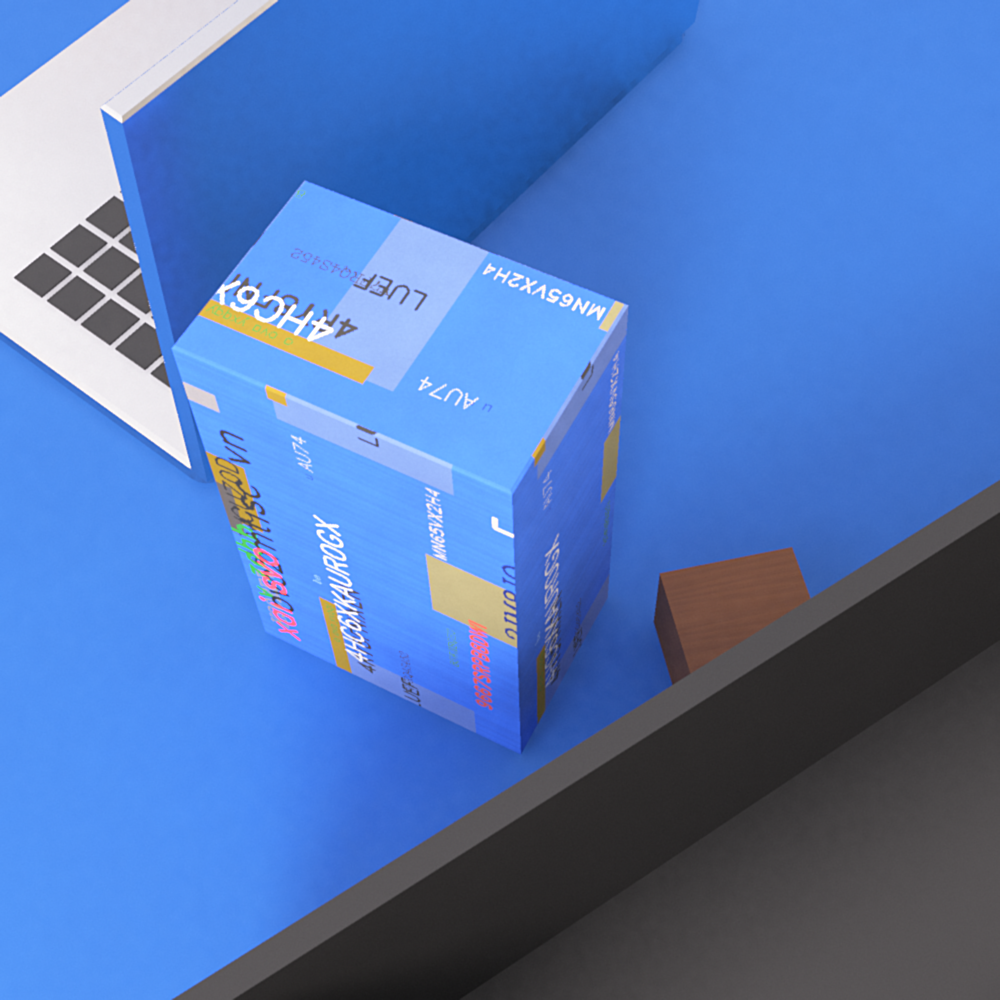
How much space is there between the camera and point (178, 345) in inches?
15.64

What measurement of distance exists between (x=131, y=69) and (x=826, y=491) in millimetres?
347

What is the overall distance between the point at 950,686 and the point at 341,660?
0.202 m

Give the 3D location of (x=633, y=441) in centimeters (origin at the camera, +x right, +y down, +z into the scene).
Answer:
(4.9, -2.2, 57.1)

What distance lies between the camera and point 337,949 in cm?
36.5

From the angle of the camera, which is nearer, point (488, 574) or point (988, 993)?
point (488, 574)

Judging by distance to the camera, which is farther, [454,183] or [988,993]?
[454,183]

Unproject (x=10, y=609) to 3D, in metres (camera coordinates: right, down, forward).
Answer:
(-0.170, 0.038, 0.540)

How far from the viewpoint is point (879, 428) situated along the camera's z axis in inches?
22.49

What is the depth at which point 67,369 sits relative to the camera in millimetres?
580

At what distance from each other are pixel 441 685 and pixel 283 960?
14.9 centimetres

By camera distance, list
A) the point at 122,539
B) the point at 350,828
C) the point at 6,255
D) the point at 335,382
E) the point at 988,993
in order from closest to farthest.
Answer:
the point at 335,382 < the point at 988,993 < the point at 350,828 < the point at 122,539 < the point at 6,255

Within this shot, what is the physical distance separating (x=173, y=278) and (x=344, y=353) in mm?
88

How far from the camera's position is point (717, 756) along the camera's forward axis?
0.429m

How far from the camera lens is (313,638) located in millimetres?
514

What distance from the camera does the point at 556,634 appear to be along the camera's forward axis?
48.2 centimetres

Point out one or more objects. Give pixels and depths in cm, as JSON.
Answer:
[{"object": "box", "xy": [414, 454], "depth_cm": 37.9}]

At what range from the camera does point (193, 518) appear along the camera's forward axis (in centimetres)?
55.8
